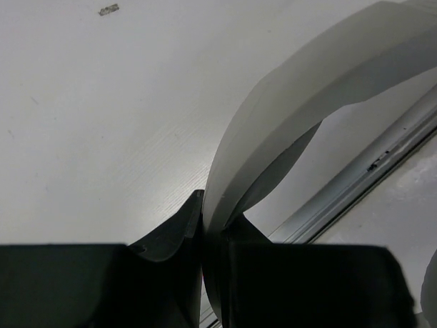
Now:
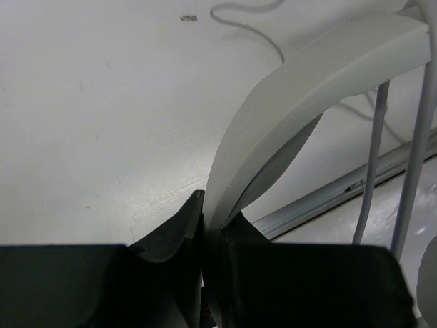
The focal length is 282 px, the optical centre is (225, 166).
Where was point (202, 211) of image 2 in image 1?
on the gripper
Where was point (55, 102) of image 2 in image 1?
out of view
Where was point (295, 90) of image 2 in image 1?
moved
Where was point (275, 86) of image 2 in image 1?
moved
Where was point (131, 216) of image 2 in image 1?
hidden
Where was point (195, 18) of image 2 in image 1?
[116, 8]
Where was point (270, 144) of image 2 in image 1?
moved
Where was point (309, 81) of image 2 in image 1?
moved
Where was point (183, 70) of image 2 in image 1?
[122, 77]
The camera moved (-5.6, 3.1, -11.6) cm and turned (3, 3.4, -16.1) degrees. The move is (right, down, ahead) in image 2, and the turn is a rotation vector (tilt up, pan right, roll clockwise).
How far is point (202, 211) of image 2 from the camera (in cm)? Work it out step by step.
Same point in image 1: it moves with the camera, so can't triangulate
Estimated depth ≈ 10.9 cm
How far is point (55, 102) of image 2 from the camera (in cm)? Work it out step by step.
Same point in image 1: out of view, so can't triangulate
Estimated depth ≈ 52.9 cm
